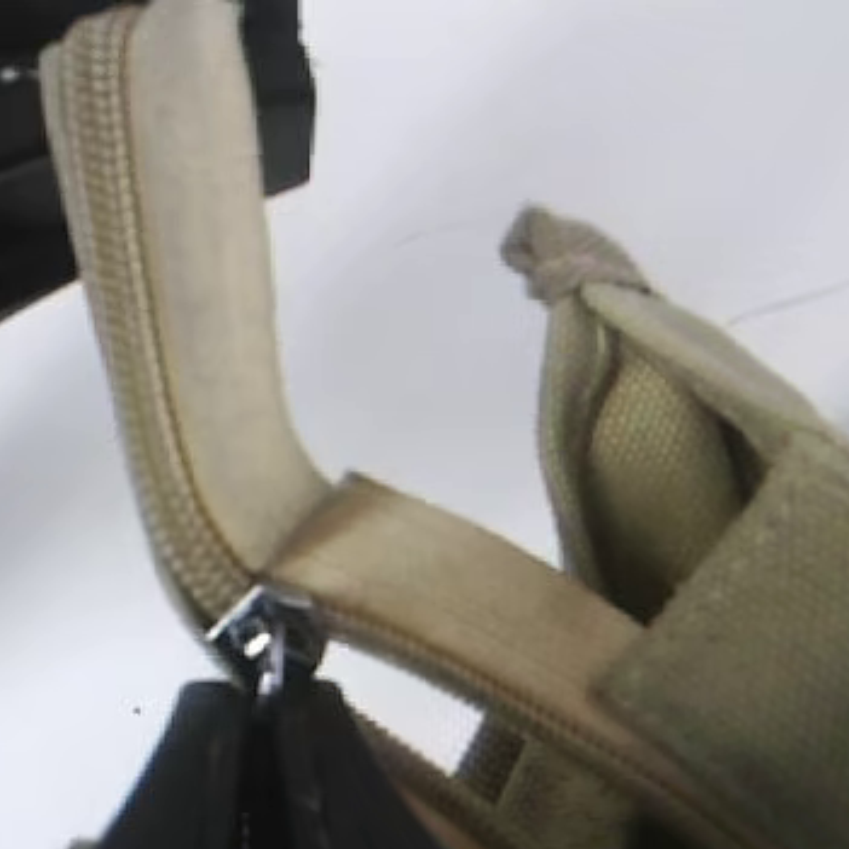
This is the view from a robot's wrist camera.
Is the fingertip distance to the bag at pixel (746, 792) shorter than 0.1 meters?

yes

